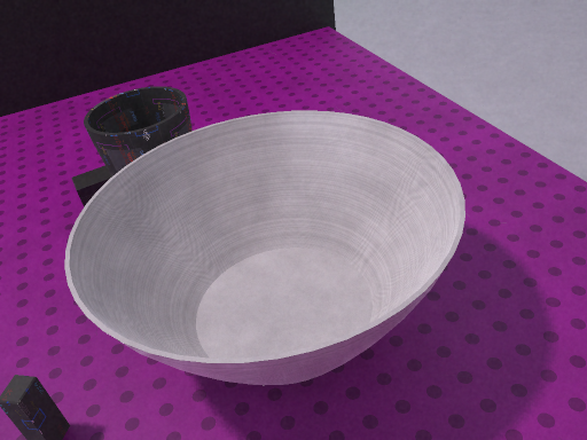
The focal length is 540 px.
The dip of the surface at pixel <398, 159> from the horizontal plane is 64 degrees.
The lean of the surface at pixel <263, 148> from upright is 26 degrees.
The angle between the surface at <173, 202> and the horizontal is 61 degrees.
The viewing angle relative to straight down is 52 degrees.
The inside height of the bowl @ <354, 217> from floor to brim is 9.5 cm.
